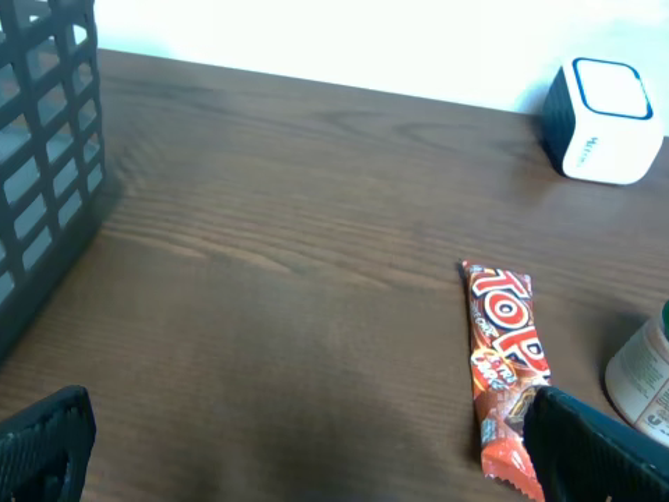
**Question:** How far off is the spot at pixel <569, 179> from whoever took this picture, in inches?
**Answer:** 18.9 inches, roughly.

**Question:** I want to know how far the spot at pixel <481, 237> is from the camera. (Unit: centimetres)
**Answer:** It's about 38.4 centimetres away.

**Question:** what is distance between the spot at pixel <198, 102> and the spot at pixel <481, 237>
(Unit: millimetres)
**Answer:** They're about 332 millimetres apart.

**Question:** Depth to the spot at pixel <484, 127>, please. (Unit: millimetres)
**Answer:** Close to 542 millimetres.

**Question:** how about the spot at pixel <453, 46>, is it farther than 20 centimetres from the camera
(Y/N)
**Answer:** Y.

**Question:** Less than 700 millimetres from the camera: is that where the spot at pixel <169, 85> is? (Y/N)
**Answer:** Y.

